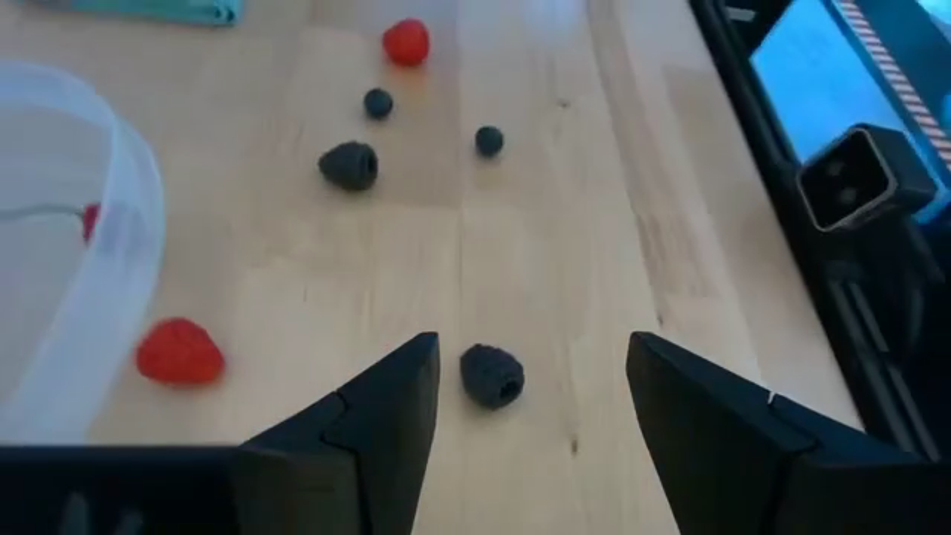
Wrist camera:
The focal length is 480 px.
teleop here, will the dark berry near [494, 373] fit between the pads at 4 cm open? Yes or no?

Yes

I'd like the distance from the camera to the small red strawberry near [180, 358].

17 cm

